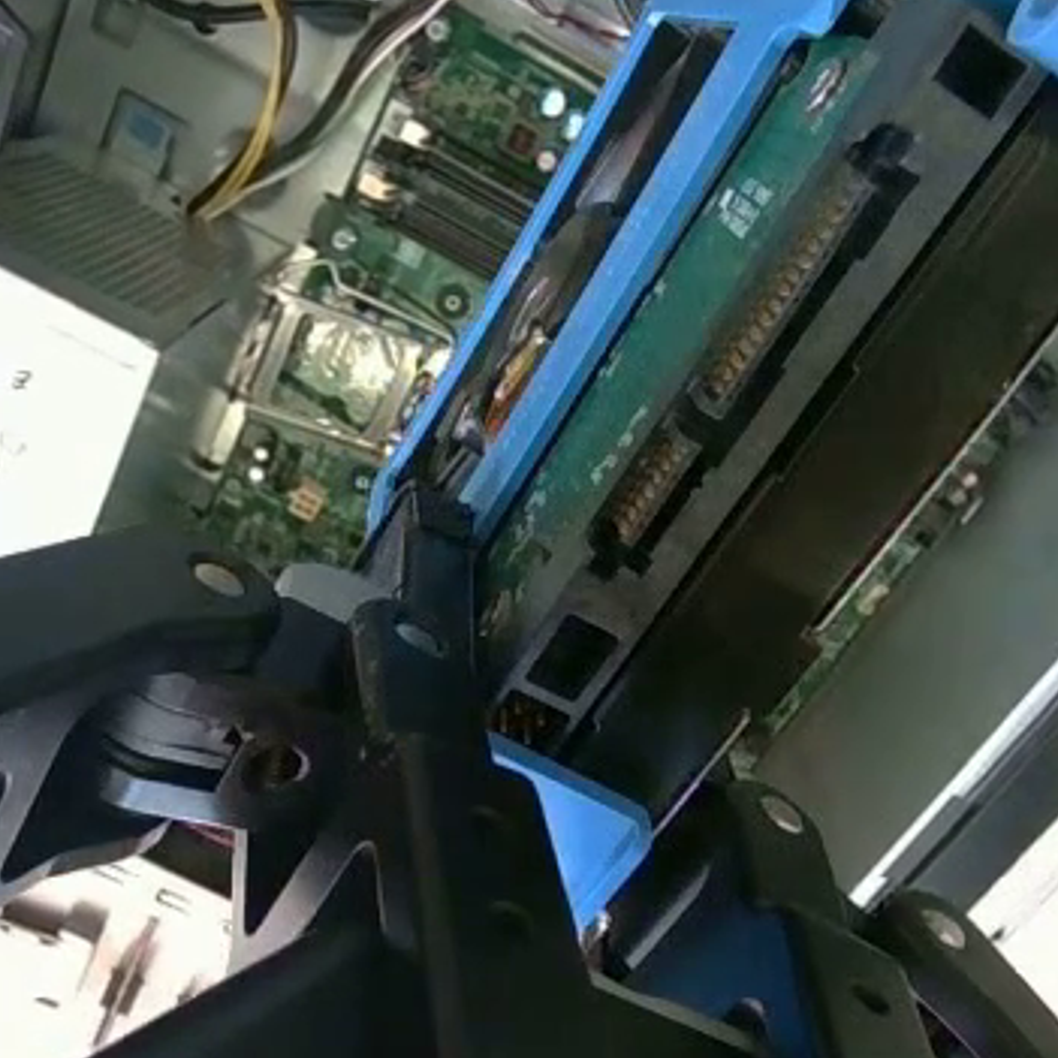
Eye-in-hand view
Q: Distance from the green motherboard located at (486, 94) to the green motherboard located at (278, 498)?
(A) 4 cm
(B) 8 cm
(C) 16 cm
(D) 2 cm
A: C
